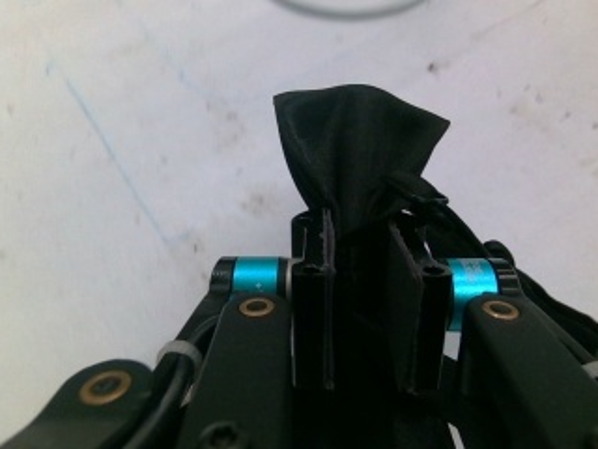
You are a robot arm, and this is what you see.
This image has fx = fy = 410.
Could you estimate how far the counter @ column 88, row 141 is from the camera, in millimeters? 210
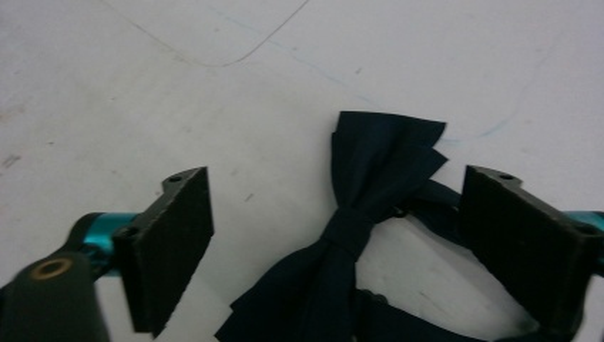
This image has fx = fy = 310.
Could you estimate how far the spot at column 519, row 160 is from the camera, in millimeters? 145
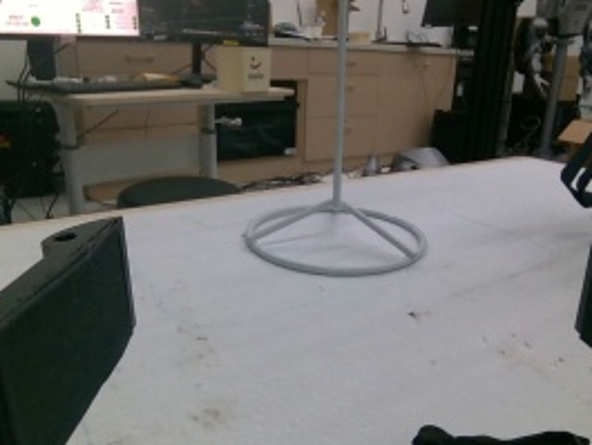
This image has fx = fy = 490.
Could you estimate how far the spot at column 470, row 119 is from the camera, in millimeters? 1512
